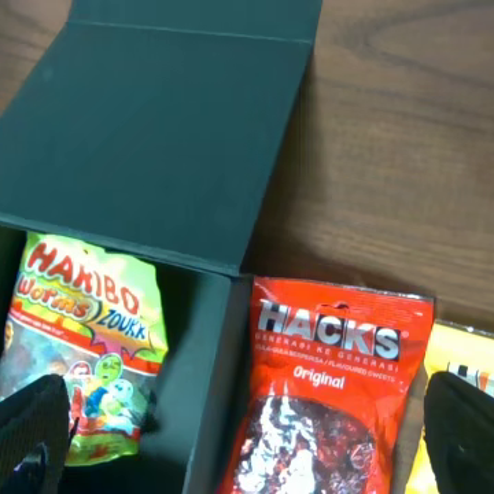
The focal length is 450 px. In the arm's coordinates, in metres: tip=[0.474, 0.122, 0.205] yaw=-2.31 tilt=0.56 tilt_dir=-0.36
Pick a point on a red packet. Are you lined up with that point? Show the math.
Red packet: pixel (340, 336)
Going straight down, the gripper lands at: (309, 327)
Offset right in the image ≈ 0.019 m
Offset up in the image ≈ -0.006 m
Image right, in the arm's axes = (cos(yaw), sin(yaw)) = (cos(-2.31), sin(-2.31)) = (-0.674, -0.739)
Image up, in the arm's axes = (-sin(yaw), cos(yaw)) = (0.739, -0.674)
Move = offset right × image right + offset up × image up = 0.019 × (-0.674, -0.739) + (-0.006) × (0.739, -0.674) = (-0.017, -0.010) m
New position = tip + move = (0.474, 0.122) + (-0.017, -0.010) = (0.457, 0.112) m
Distance to move = √((-0.017)² + (-0.010)²) = 0.01972 m
Lined up (within 0.02 m)? 0.01972 < 0.02, so yes
